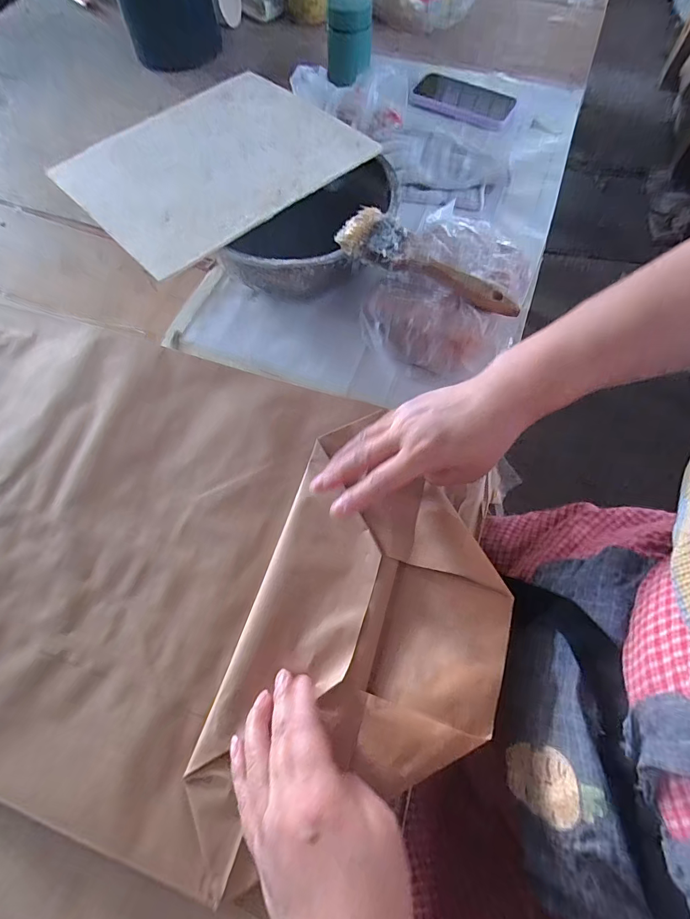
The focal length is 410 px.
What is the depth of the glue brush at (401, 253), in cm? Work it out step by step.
Opposite edges: (345, 222), (516, 317)
Actual size parallel to the image plane ≈ 17.9 cm
Size in the image = √((516 - 345)² + (317 - 222)²) = 196 px
Distance from the camera = focal length · actual size / size in the image = 410 · 17.9 / 196 = 37.4 cm
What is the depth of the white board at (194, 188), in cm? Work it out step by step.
Opposite edges: (48, 176), (379, 146)
Actual size parallel to the image plane ≈ 35.7 cm
Size in the image = √((379 - 48)² + (176 - 146)²) = 332 px
Distance from the camera = focal length · actual size / size in the image = 410 · 35.7 / 332 = 44.1 cm
